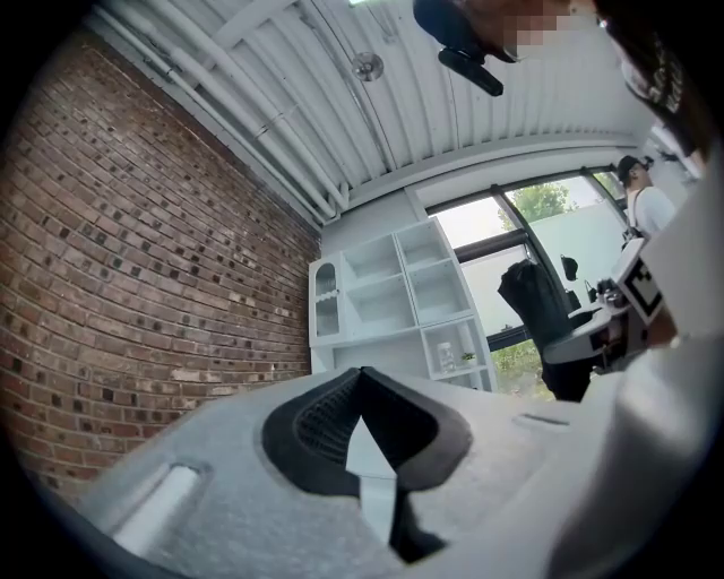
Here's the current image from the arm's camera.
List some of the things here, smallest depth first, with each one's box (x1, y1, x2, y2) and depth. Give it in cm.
- clear glass jar: [437, 343, 457, 373]; 72.7 cm
- white shelf cabinet: [309, 219, 495, 391]; 119.6 cm

